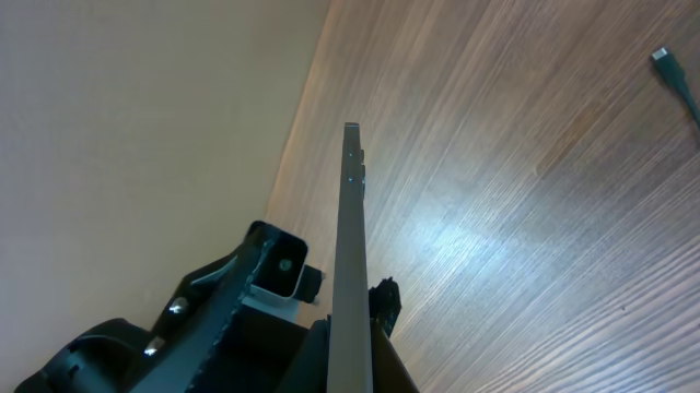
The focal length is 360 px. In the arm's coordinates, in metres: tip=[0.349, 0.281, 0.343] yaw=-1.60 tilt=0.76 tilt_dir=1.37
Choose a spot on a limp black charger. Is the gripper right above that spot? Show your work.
Limp black charger: pixel (669, 63)
Where the gripper would land: (600, 151)
Offset right in the picture ≈ 0.034 m
Offset up in the picture ≈ 0.078 m
Picture right, in the arm's axes = (cos(yaw), sin(yaw)) = (cos(-1.60), sin(-1.60)) = (-0.029, -1.000)
Picture up, in the arm's axes = (-sin(yaw), cos(yaw)) = (1.000, -0.029)
Move = offset right · picture right + offset up · picture up = 0.034 · (-0.029, -1.000) + 0.078 · (1.000, -0.029) = (0.077, -0.036) m
New position = tip + move = (0.349, 0.281) + (0.077, -0.036) = (0.426, 0.245) m
Length of the move = √(0.077² + (-0.036)²) = 0.085 m
Lined up (within 0.02 m)? 0.085 ≥ 0.02, so no
